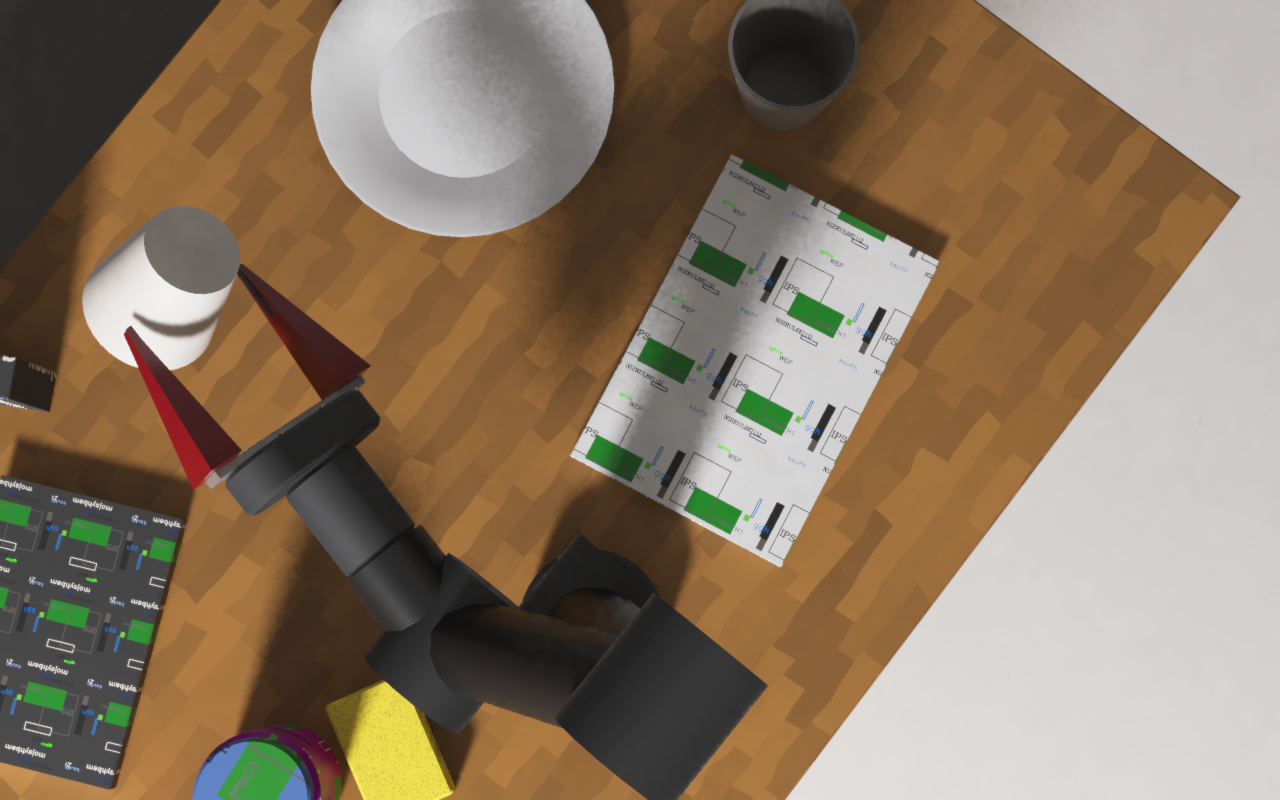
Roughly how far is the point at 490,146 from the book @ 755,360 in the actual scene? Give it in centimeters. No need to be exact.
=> 24 cm.
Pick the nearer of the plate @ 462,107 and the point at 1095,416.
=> The plate @ 462,107.
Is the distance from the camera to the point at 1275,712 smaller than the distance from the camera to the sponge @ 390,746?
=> Nope.
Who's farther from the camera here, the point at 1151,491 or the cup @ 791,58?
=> The point at 1151,491.
